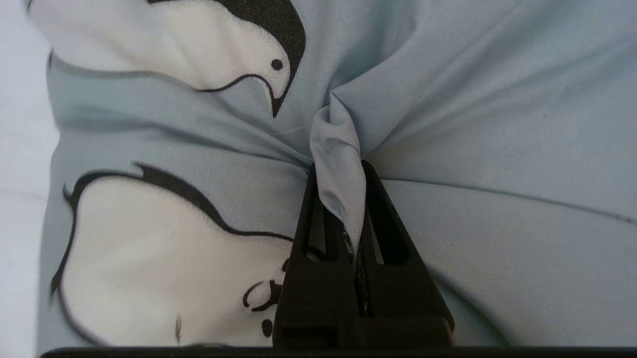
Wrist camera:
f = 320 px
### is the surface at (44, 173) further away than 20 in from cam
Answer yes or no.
no

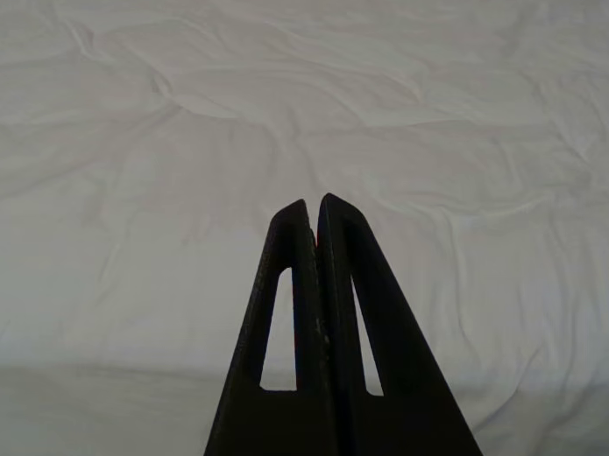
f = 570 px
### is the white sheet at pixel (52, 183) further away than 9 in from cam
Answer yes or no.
yes

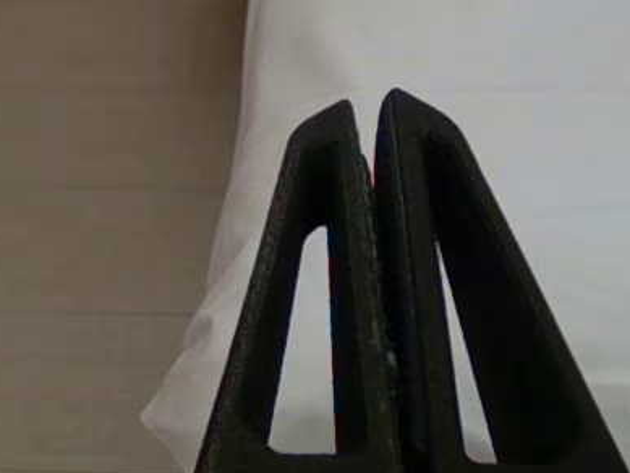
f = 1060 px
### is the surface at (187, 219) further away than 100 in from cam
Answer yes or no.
no

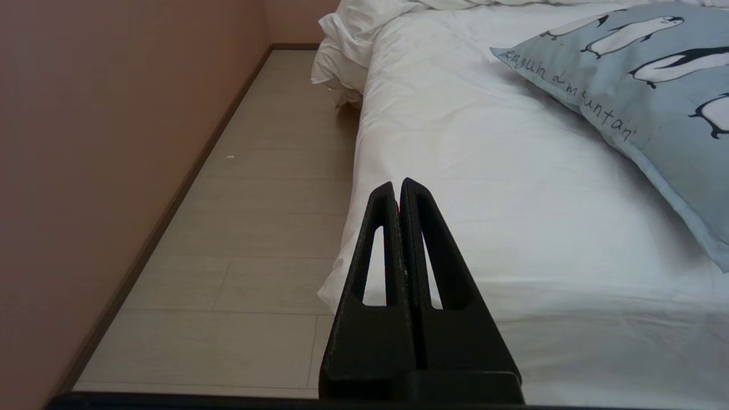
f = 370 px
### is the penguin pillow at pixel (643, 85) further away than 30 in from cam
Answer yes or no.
no

